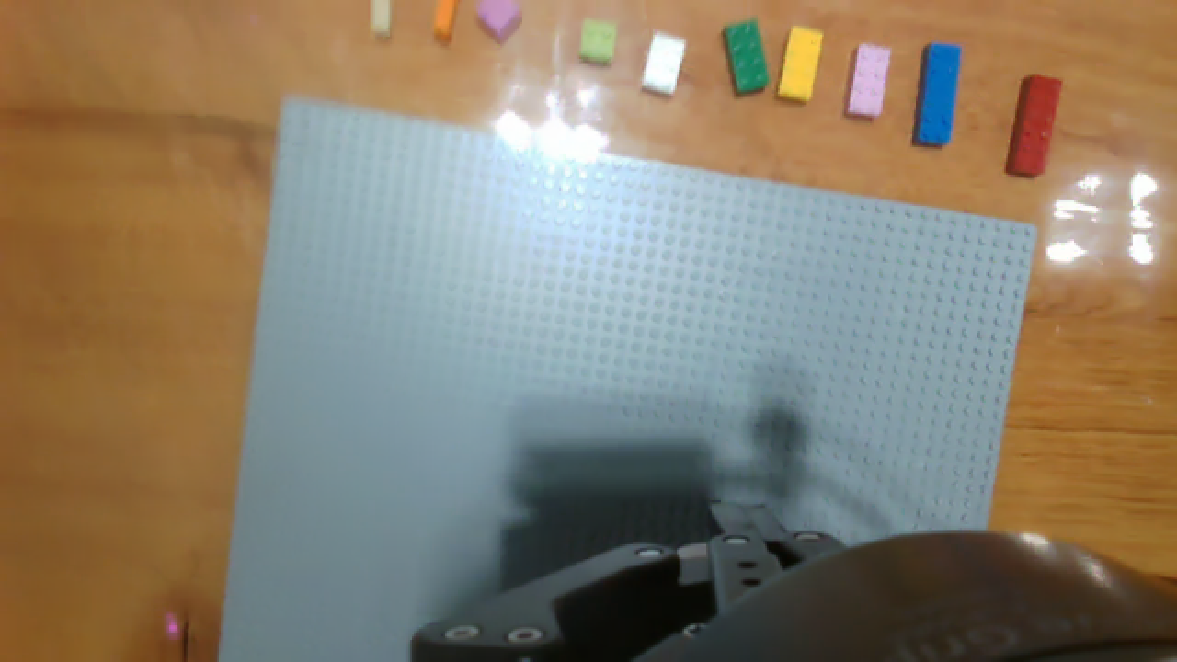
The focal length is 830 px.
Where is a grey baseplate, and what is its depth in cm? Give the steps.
Position in the image: (525, 300)
Opposite edges: (252, 379), (994, 467)
Size in the image = sqrt((994 - 252)**2 + (467 - 379)**2) = 747 px
Physical size ~ 38.0 cm
Distance = focal length * physical size / size in the image = 830 * 38.0 / 747 = 42.2 cm
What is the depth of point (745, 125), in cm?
42.1
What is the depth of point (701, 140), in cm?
42.0
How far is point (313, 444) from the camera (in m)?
0.41
